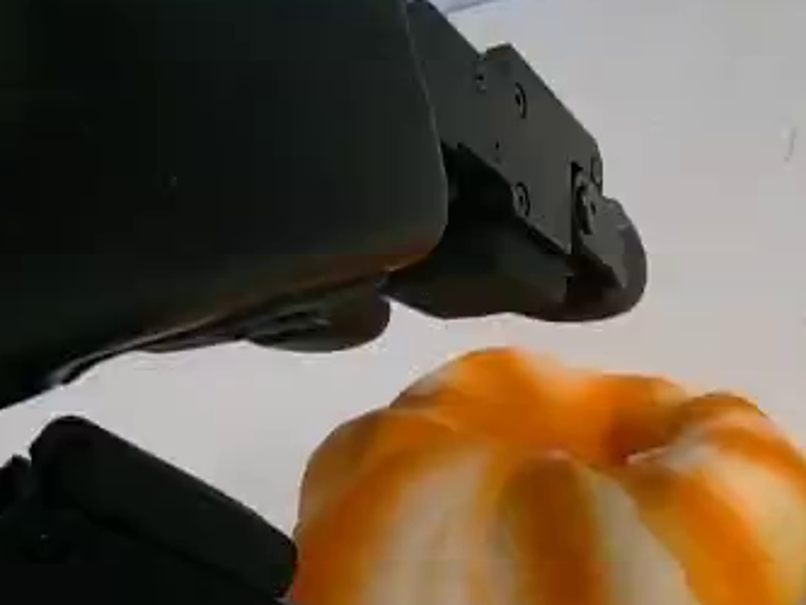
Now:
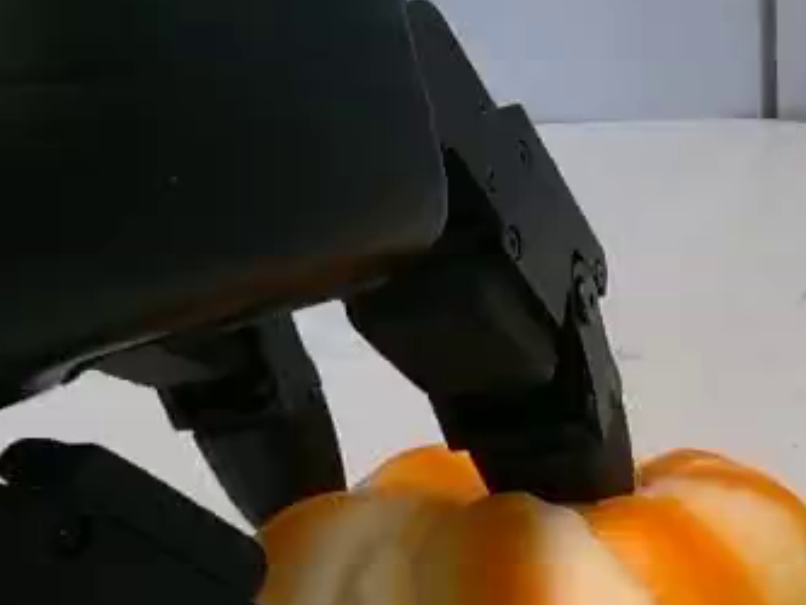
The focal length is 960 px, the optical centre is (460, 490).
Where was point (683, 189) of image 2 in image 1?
[645, 49]
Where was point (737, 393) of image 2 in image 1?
[740, 271]
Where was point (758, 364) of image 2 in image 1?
[756, 234]
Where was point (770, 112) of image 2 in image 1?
out of view
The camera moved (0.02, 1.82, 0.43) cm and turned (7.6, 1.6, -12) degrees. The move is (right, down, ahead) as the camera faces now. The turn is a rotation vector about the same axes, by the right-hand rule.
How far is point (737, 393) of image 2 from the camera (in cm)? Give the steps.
In image 1: (740, 271)
Lens distortion: small
Corrected for the turn = (740, 271) rotated by (-7.6, -1.6, 12) degrees = (732, 460)
Parallax in y = 460 − 393 = 67 px
Pixels from centre = 460 − 490 = -30 px
Depth = (focal length × move down − pixels from centre × move ahead) / parallax = (960 × 1.82 − (-30) × 0.43) / 67 = (1747.2 − (-12.9)) / 67 = 1760.1 / 67 = 26.3 cm
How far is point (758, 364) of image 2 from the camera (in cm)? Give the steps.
In image 1: (756, 234)
Lens distortion: small
Corrected for the turn = (756, 234) rotated by (-7.6, -1.6, 12) degrees = (753, 429)
Parallax in y = 429 − 364 = 65 px
Pixels from centre = 429 − 490 = -61 px
Depth = (focal length × move down − pixels from centre × move ahead) / parallax = (960 × 1.82 − (-61) × 0.43) / 65 = (1747.2 − (-26.23)) / 65 = 1773.43 / 65 = 27.3 cm
